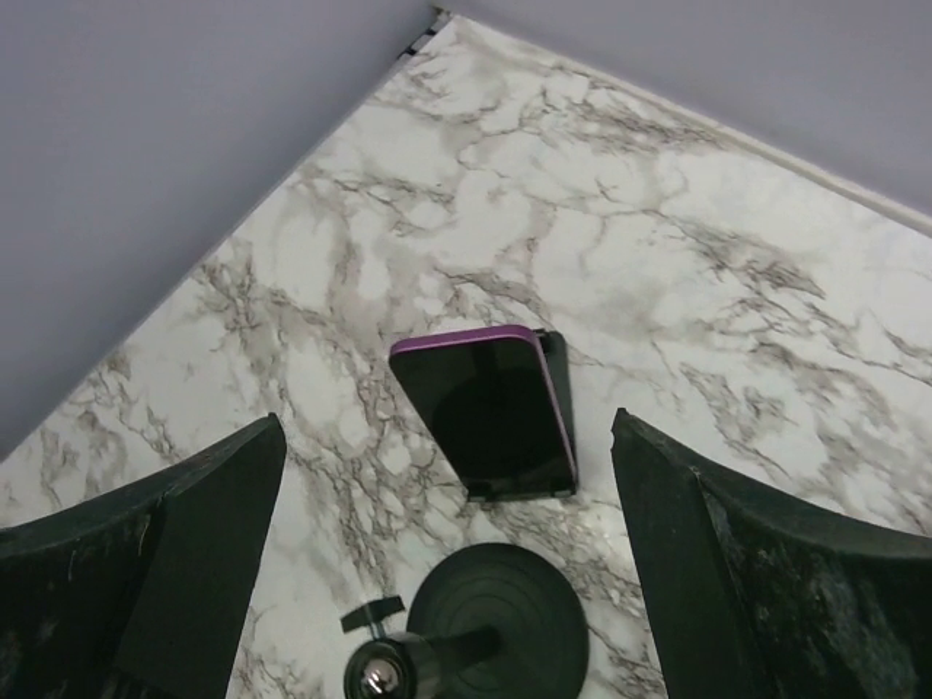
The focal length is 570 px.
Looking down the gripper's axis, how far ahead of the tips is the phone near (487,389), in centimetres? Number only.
8.5
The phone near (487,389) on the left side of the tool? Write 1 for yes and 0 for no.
0
